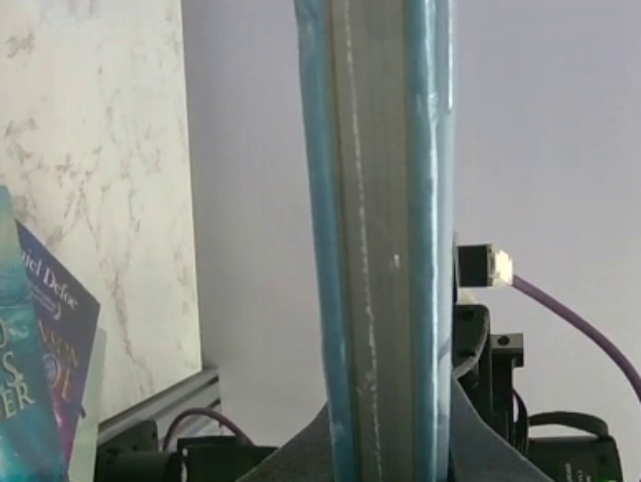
depth to pixel <86, 303>: 46.0 centimetres
depth to pixel <555, 73>: 76.3 centimetres
closer one (pixel <559, 19>, pixel <47, 14>): pixel <47, 14>
